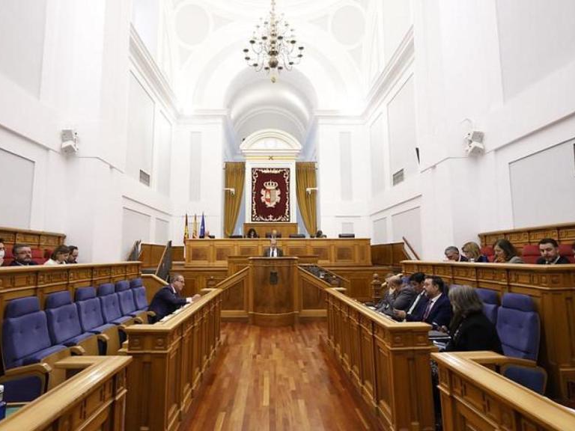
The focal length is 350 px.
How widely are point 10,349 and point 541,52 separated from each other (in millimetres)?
6710

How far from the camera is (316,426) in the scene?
2.50m

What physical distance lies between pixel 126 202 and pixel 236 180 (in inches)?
255

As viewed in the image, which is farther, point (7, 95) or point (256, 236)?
point (256, 236)

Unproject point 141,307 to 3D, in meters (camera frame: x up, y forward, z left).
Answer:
(-1.29, 4.76, 2.05)

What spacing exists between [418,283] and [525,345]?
132cm

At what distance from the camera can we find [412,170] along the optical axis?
27.0 feet

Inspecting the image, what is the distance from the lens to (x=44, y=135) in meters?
5.57

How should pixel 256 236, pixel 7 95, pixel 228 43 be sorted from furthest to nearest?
pixel 228 43, pixel 256 236, pixel 7 95

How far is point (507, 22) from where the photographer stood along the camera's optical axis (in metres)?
5.58

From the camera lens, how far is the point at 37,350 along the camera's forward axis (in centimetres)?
240

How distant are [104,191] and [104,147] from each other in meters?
0.81

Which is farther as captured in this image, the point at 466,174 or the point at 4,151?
the point at 466,174

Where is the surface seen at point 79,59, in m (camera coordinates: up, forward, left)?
(2.87, 6.22, 3.83)

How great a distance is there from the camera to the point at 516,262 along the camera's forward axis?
12.0 ft

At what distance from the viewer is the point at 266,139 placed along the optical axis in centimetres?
1873

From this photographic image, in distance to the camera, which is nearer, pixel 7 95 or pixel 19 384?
pixel 19 384

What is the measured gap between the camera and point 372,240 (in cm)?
1102

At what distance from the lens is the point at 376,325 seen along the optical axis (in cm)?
259

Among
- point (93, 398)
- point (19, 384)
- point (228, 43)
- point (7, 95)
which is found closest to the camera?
point (93, 398)

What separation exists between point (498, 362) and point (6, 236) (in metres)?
5.57

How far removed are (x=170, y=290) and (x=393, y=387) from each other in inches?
102

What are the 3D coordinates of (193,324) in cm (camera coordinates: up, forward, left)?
(-94, 297, 81)
